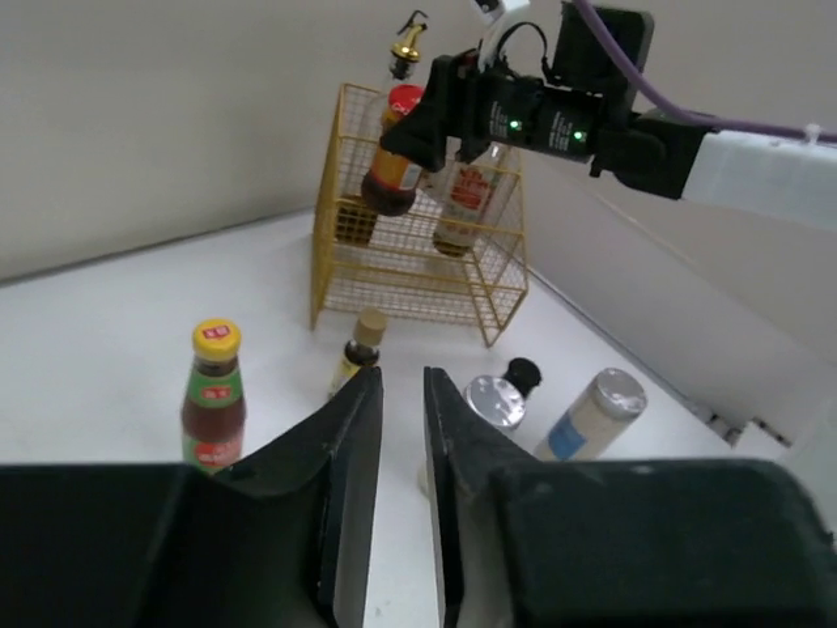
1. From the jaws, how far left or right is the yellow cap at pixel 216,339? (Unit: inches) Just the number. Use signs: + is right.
-5.4
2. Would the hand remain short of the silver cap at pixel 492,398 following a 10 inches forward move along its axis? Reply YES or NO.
NO.
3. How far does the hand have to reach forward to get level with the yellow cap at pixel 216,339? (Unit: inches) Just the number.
5.3
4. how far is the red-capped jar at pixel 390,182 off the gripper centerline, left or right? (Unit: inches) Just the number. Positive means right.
-1.1
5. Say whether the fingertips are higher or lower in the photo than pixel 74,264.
Lower.
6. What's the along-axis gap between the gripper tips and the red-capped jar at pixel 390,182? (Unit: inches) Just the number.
15.2
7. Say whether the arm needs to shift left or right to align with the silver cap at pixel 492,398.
right
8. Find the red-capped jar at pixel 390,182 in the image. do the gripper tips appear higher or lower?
Lower.
